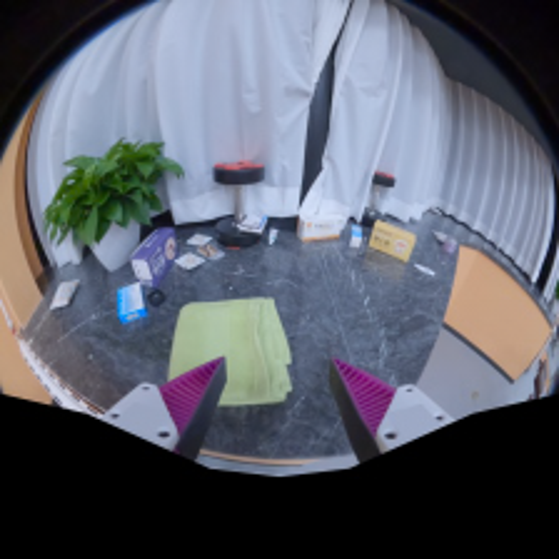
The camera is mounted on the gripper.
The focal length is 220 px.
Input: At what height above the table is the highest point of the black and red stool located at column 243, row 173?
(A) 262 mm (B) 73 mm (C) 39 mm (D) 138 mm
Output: A
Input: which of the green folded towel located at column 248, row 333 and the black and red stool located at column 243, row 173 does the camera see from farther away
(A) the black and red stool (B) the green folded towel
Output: A
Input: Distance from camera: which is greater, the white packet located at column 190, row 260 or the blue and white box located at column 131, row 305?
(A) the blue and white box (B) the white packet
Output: B
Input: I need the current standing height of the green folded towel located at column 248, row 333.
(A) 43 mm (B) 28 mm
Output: A
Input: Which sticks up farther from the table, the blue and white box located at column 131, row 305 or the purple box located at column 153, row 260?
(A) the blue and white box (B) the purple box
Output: B
